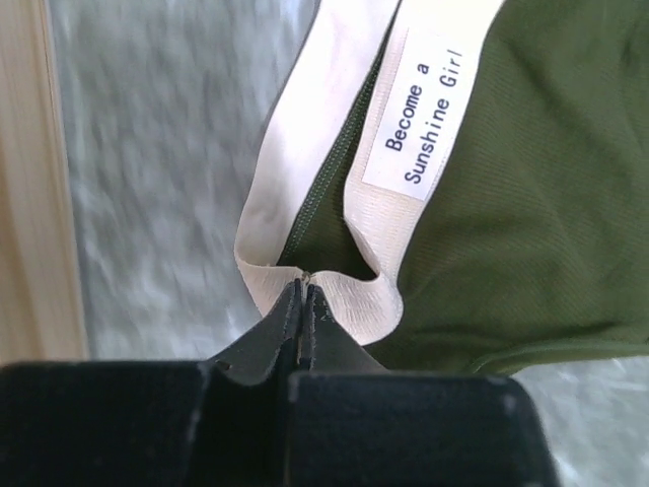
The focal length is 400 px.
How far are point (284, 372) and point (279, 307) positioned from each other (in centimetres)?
4.5

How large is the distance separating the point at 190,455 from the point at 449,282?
0.499 ft

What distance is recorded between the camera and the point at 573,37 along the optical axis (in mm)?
154

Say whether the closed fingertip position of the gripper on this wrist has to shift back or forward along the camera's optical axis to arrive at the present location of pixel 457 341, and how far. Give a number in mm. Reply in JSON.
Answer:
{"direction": "forward", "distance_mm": 27}

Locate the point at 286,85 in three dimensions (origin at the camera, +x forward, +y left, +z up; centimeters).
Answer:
(15.9, 1.5, 6.5)

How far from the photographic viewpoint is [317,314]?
111mm

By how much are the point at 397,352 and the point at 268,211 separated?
0.084 metres

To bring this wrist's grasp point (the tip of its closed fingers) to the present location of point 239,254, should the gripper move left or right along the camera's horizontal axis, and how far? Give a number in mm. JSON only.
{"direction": "left", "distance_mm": 28}

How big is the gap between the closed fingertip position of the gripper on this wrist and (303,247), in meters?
0.026

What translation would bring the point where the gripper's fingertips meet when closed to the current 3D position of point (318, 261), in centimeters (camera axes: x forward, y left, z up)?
(2.0, -0.4, 1.1)

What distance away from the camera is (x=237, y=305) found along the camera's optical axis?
17.6cm

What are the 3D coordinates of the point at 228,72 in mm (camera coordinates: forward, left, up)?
(159, 38, 70)

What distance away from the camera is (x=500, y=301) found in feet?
0.564

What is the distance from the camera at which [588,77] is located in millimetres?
158

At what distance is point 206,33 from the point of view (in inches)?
6.15

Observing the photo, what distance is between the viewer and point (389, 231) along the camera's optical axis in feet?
0.527

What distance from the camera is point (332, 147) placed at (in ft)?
0.531

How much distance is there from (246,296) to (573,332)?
147 millimetres

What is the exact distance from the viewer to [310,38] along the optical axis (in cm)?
15.5

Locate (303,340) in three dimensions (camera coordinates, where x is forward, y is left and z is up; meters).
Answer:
(0.092, 0.004, -0.022)

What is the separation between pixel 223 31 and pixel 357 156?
73 mm

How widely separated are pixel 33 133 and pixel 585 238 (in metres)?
0.225
